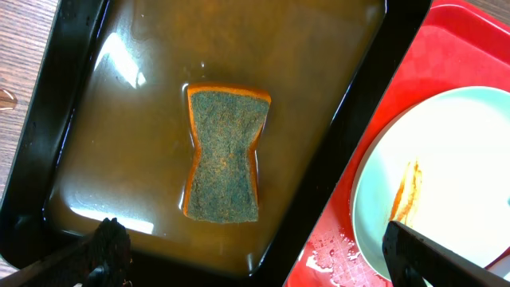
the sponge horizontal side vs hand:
Left.
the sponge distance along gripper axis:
8 cm.
